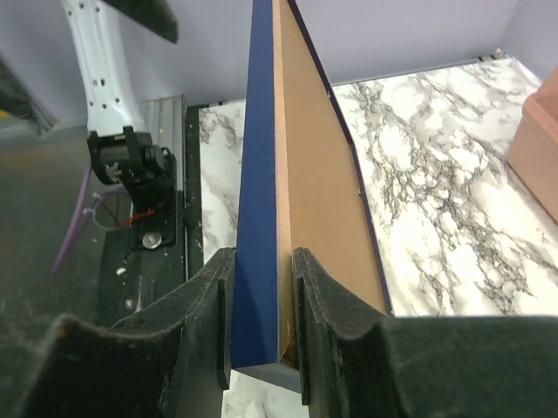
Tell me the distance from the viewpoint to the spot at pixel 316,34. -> ~0.696 m.
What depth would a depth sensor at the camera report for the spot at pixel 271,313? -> ~0.119 m.
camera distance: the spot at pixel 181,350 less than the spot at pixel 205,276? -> Yes.
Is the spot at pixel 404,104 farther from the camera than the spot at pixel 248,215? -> Yes.
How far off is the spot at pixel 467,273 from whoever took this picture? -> ~0.456 m.
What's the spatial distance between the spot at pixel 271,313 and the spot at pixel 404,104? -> ~0.659 m.
